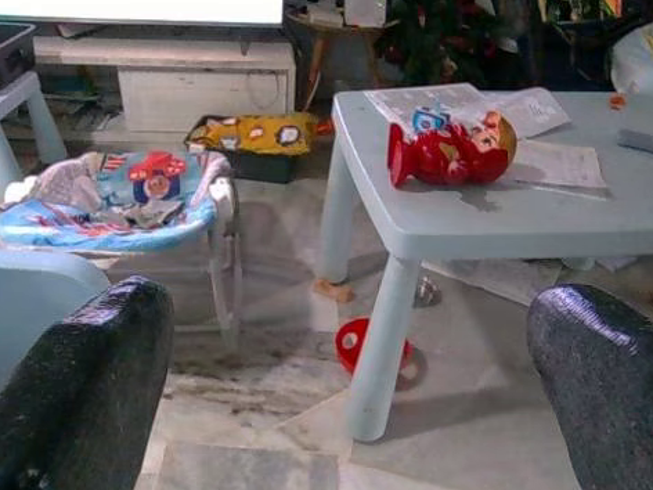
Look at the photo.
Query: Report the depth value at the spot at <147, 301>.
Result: Depth: 8.7 cm.
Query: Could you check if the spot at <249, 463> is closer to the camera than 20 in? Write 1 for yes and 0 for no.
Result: 0
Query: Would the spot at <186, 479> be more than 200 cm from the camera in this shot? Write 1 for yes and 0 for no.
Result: 0
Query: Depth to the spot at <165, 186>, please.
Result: The depth is 140.2 cm.
